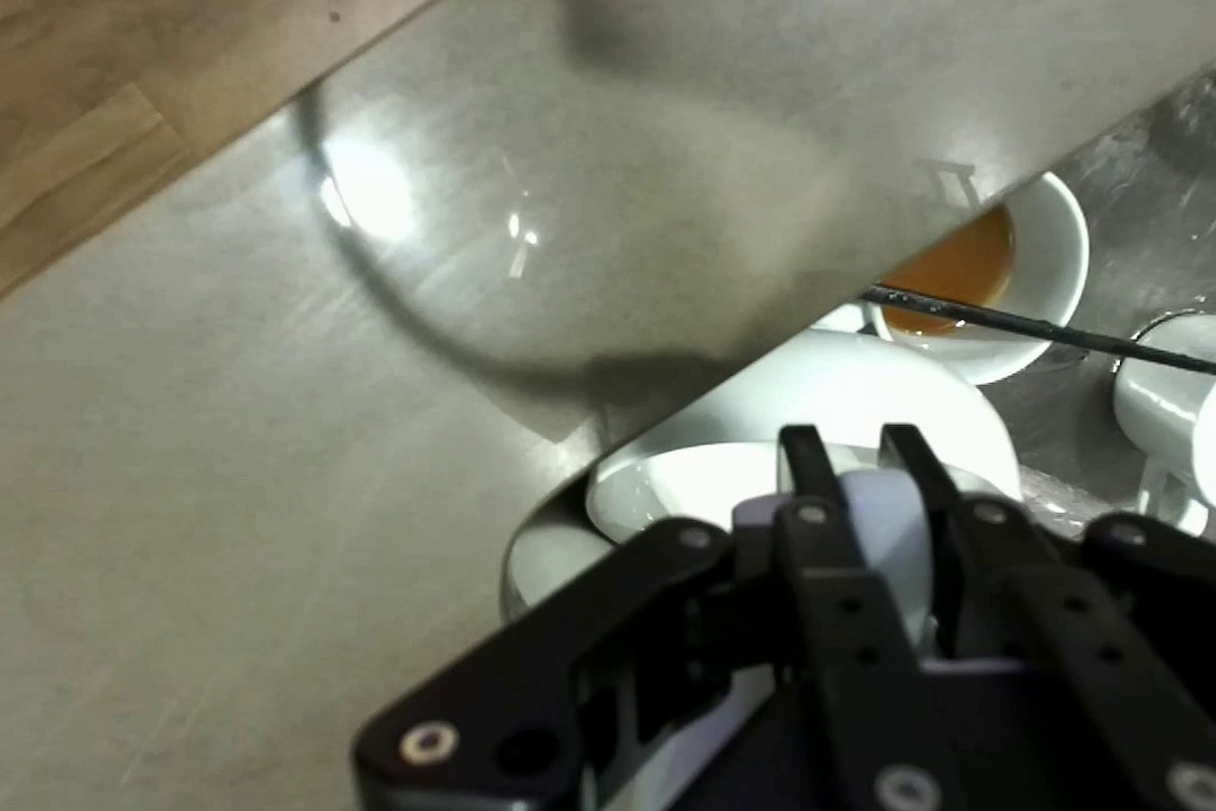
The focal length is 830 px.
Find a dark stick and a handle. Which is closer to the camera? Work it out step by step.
Dark stick: at (935, 305), depth ≈ 30.7 cm
Handle: at (1172, 497), depth ≈ 40.0 cm
Compare the depths: 30.7 < 40.0
Answer: dark stick
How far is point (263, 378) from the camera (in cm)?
16.9
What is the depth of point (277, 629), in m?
0.19
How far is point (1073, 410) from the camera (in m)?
0.43
